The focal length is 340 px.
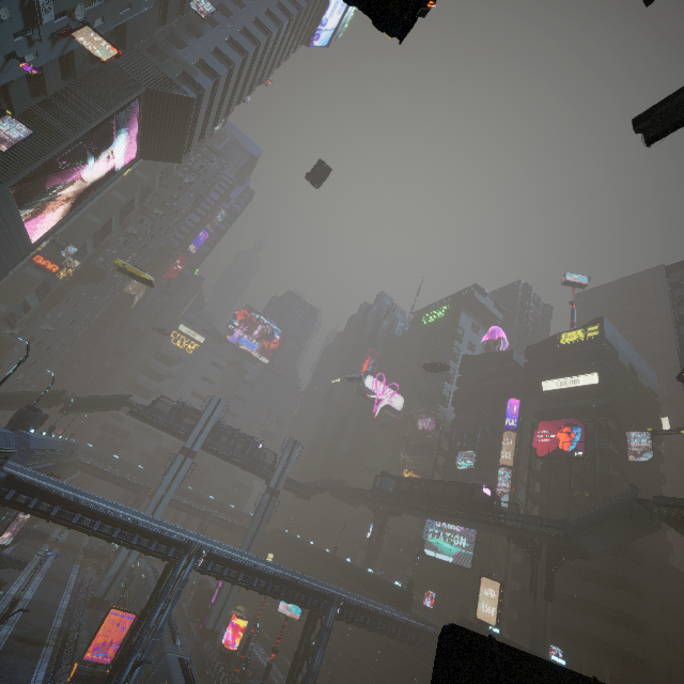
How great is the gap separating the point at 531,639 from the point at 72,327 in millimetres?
79724

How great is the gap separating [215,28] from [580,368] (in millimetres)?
62332

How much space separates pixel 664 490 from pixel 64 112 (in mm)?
106272

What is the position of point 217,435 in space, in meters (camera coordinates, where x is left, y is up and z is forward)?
(18.75, -14.08, 51.50)

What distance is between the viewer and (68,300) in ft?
210

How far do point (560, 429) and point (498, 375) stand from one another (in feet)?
56.2

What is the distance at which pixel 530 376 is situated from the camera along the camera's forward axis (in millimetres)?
55719

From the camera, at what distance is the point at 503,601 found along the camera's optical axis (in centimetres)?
4169

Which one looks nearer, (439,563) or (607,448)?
(607,448)

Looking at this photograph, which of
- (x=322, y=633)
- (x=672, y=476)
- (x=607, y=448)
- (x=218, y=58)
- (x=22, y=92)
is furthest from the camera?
(x=672, y=476)

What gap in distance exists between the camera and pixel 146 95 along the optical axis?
31.2 meters

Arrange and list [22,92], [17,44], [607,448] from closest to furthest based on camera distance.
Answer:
1. [17,44]
2. [22,92]
3. [607,448]

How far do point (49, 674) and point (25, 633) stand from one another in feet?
20.8

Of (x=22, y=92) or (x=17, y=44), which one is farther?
(x=22, y=92)

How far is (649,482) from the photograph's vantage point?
44938 millimetres

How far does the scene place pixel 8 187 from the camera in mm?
23484

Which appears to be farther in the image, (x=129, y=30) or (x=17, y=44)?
(x=129, y=30)

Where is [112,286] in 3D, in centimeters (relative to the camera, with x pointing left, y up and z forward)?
(4634, 1112, 6912)

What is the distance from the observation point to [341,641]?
43250 mm

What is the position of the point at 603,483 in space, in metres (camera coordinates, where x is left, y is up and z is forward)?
(-30.56, -16.56, 40.00)

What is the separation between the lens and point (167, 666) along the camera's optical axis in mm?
24844

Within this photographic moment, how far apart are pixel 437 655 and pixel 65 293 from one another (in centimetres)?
8435

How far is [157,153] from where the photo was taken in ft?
124
